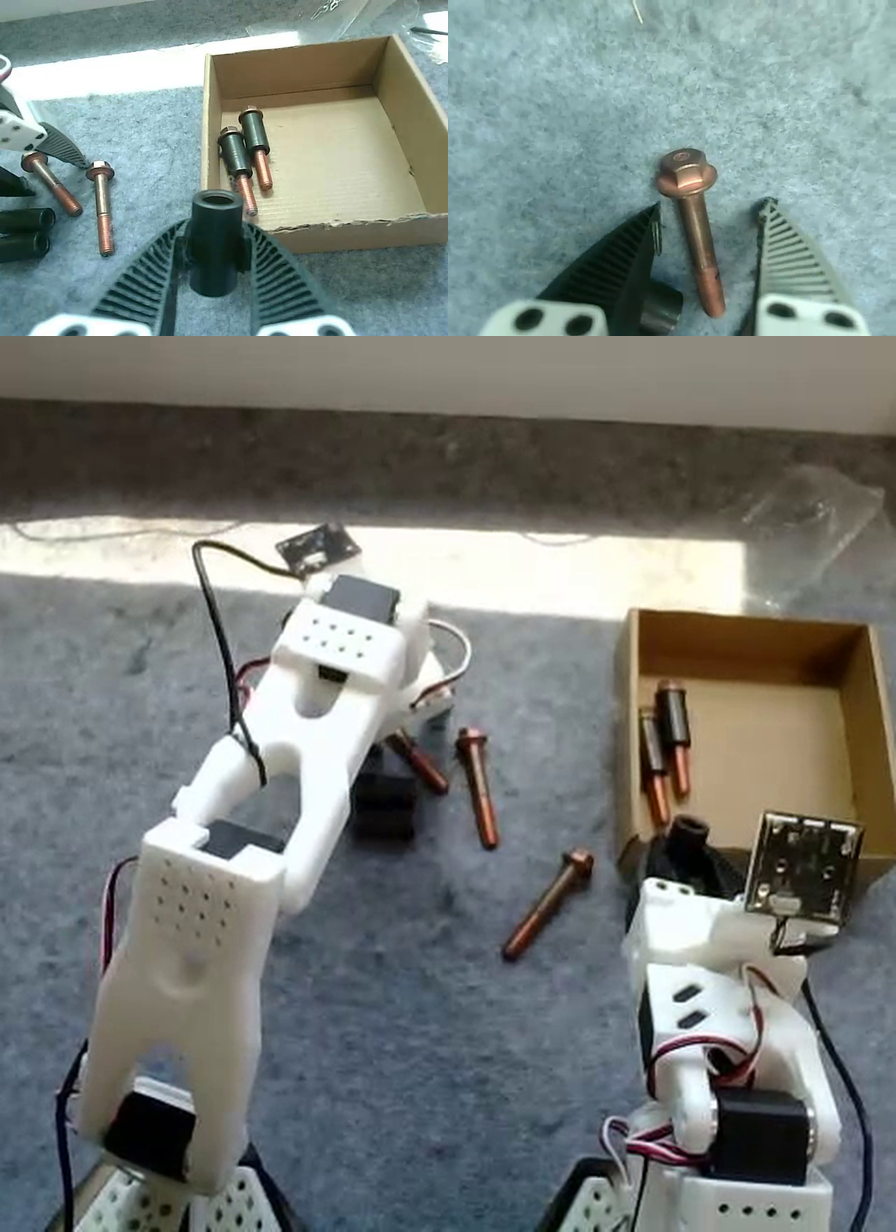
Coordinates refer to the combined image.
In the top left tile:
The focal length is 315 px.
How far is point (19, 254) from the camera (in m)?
0.21
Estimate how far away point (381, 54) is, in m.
0.26
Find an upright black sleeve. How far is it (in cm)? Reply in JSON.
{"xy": [216, 245], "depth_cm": 11.6}
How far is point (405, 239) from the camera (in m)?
0.19
